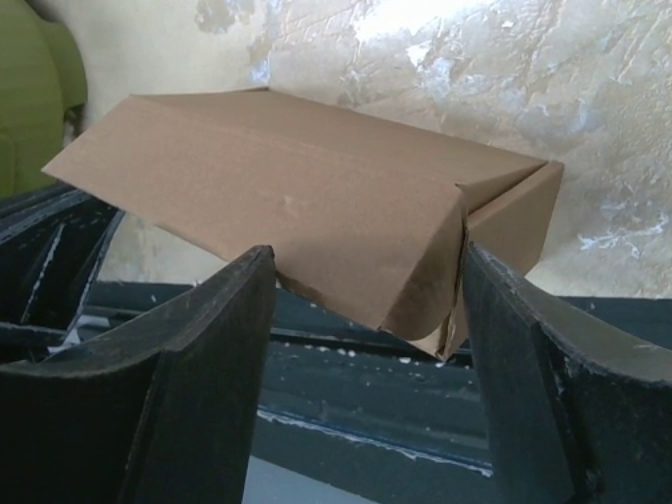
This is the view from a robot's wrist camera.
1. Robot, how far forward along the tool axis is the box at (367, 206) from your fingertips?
Roughly 1.8 cm
